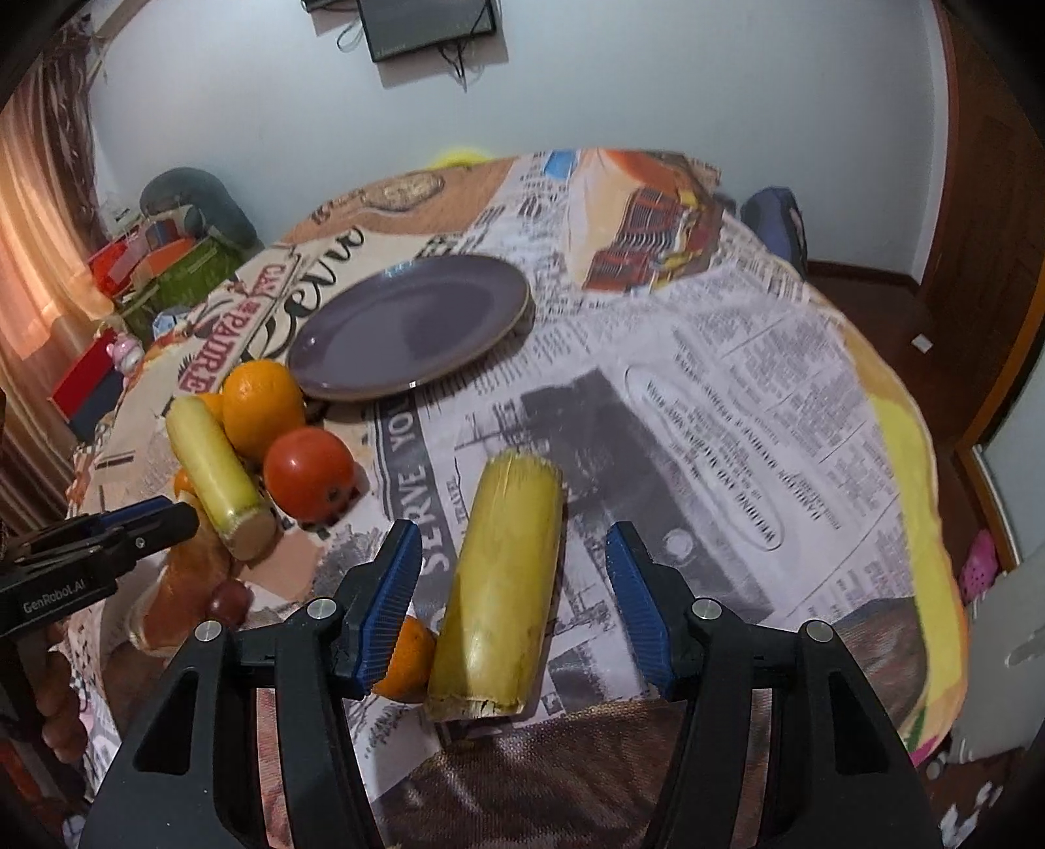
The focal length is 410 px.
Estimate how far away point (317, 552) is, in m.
0.18
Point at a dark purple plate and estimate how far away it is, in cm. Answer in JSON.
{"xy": [418, 319], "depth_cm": 30.5}
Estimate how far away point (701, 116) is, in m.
0.91
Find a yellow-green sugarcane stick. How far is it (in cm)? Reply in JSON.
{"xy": [488, 650], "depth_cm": 11.8}
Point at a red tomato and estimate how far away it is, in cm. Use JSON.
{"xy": [310, 469], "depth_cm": 17.6}
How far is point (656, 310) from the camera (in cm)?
26.2
